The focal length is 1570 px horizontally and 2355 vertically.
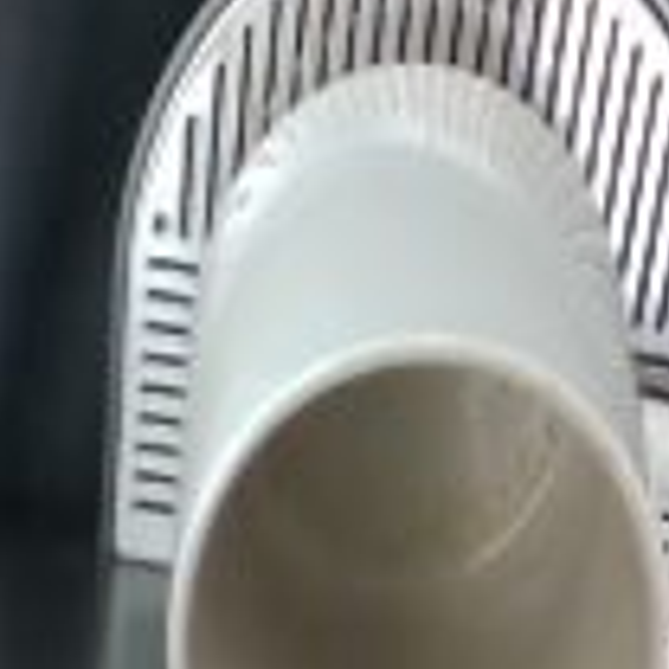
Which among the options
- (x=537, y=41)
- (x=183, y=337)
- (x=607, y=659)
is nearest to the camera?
(x=607, y=659)

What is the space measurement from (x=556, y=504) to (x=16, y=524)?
0.140 meters

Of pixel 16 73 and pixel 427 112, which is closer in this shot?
pixel 427 112

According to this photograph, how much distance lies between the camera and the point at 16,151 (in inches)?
15.23

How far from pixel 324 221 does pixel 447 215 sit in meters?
0.025

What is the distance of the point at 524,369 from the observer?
27.8 centimetres

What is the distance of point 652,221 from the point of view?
36.5 centimetres

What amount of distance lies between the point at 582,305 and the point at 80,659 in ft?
0.442

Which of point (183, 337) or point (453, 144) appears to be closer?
point (453, 144)

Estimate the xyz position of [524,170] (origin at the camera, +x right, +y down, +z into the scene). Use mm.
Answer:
(40, -23, 338)

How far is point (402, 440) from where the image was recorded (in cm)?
38.3

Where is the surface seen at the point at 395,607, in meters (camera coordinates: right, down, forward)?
(0.015, 0.044, 0.379)

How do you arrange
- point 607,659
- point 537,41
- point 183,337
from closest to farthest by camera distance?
point 607,659, point 537,41, point 183,337

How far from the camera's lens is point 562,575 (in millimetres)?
356

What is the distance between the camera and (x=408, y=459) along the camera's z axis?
38.3 centimetres

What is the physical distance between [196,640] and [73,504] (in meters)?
0.112

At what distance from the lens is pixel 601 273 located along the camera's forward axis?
0.340 metres

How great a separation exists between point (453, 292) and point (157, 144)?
95 mm

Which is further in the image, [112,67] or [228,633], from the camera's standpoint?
[112,67]

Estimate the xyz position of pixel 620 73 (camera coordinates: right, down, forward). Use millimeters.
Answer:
(63, -38, 354)

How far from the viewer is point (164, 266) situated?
370 millimetres

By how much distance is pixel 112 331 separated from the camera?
0.382 meters
